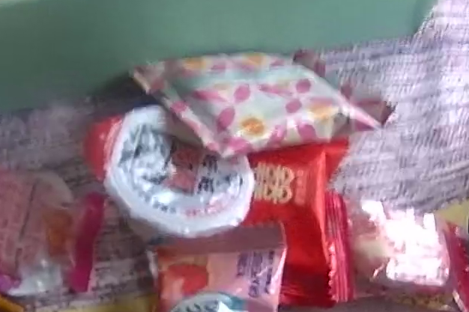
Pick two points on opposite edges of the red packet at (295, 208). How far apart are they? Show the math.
Actual size: about 5.5 cm
Edges: (292, 147), (300, 307)
Apparent size = sqrt((300 - 292)^2 + (307 - 147)^2) = 160 px
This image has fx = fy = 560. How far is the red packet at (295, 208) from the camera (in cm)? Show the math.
Depth = focal length * actual size / apparent size = 560 * 5.5 / 160 = 19.2 cm
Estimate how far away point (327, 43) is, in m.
0.242
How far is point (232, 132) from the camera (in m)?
0.181
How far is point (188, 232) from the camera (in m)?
0.163
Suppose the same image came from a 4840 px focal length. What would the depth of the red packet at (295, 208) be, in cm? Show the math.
Depth = focal length * actual size / apparent size = 4840 * 5.5 / 160 = 166.4 cm
